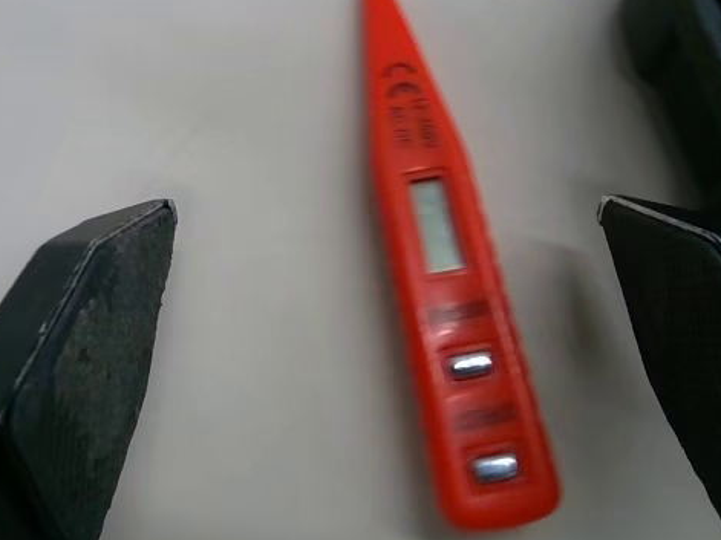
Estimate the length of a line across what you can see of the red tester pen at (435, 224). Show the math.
True span: about 1.7 cm
Edge pixels: (384, 238), (482, 212)
Span in pixels = sqrt((482 - 384)^2 + (238 - 212)^2) = 101 px
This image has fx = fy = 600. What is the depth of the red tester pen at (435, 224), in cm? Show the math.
Distance = focal length * true span / span in pixels = 600 * 1.7 / 101 = 10.1 cm
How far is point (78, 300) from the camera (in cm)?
6.5
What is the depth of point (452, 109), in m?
0.11
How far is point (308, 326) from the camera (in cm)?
9.9
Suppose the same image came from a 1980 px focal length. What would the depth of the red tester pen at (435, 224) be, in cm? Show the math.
Distance = focal length * true span / span in pixels = 1980 * 1.7 / 101 = 33.3 cm
